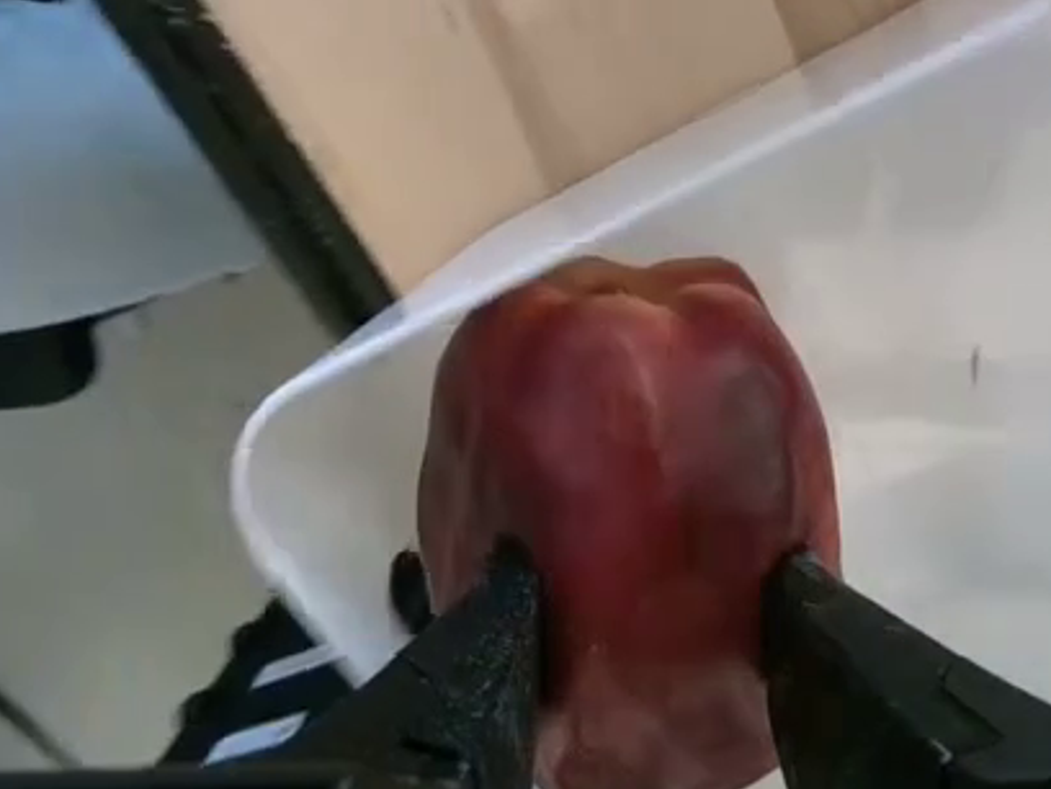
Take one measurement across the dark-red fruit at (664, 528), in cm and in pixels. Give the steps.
True span ≈ 6.0 cm
Endpoints: (424, 559), (836, 507)
Span in the image = √((836 − 424)² + (559 − 507)²) = 415 px
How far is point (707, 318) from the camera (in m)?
0.11
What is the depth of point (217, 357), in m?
0.97
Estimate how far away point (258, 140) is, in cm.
18.2
